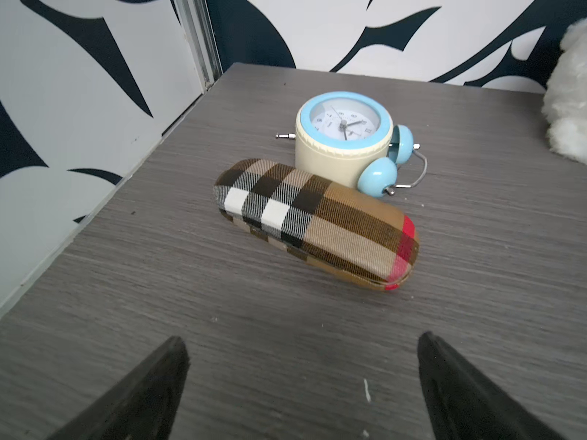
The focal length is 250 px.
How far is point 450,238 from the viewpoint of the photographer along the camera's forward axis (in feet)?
0.656

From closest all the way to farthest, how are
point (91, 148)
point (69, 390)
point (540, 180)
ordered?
point (69, 390) < point (540, 180) < point (91, 148)

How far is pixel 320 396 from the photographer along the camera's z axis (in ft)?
0.459

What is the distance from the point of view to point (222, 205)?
0.194m

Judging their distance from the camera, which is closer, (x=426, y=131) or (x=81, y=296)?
(x=81, y=296)

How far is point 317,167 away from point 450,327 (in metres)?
0.142

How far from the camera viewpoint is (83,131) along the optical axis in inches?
10.80

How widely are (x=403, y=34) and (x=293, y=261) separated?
36.4cm

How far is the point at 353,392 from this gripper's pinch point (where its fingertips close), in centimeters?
6.9

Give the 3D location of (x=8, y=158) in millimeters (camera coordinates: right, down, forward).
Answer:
(-257, -52, 223)

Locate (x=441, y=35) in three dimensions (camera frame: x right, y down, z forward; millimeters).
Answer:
(211, -247, 343)

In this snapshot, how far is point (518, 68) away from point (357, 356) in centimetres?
44.5

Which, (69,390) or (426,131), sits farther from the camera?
(426,131)

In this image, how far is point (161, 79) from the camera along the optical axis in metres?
0.355

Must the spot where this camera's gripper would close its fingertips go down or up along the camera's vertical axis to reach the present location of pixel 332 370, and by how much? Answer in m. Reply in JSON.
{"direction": "down", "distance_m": 0.035}

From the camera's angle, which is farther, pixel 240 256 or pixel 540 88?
pixel 540 88

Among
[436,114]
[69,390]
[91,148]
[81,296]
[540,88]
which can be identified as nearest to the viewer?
[69,390]

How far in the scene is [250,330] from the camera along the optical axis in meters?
0.162

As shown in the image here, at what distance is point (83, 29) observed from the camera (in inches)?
10.11

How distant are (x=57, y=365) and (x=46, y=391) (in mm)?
13

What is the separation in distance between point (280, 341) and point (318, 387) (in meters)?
0.032

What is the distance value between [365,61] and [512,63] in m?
0.204

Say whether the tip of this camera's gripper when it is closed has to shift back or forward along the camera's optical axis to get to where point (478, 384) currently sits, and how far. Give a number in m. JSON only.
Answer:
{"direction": "back", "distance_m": 0.028}

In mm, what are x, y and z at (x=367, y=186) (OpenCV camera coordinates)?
(59, -26, 197)

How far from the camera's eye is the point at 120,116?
312mm

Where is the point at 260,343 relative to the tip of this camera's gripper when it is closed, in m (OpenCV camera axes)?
(-0.022, 0.025, 0.061)

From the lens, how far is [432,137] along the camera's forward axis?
11.21 inches
